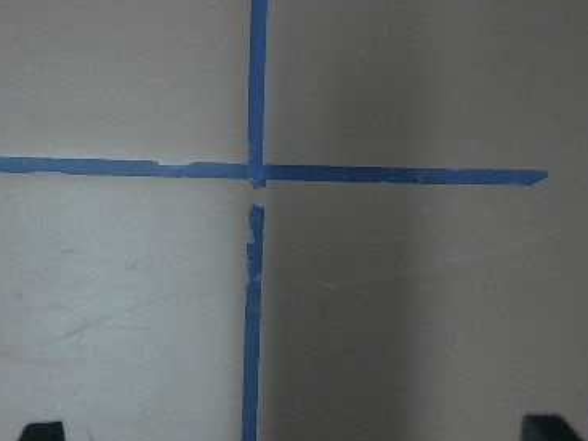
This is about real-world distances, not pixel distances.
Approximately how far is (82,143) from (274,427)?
22.6 centimetres

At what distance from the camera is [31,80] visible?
45.2cm

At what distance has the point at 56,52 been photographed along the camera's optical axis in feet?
1.478

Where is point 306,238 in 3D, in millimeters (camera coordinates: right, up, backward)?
(8, -11, -484)

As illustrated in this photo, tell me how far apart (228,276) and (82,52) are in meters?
0.171

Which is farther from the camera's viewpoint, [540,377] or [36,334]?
[540,377]

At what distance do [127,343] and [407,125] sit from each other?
230mm

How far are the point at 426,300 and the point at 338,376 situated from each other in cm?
7.6

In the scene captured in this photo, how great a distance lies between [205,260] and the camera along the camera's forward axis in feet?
1.581

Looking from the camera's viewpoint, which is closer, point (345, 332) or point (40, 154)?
point (40, 154)

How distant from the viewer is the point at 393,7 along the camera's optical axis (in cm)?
46.2

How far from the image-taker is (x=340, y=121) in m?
0.472

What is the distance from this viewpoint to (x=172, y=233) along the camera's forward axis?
477 mm

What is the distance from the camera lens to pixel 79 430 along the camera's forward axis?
0.497 m

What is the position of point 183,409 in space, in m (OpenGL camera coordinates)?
(-0.074, -0.125, -0.499)

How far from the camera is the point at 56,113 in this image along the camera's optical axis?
0.457m

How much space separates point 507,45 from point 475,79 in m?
0.028

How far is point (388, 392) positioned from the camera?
1.664ft

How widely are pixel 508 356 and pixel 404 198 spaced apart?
0.416 feet

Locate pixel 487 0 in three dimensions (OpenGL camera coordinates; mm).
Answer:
(120, 137, -466)
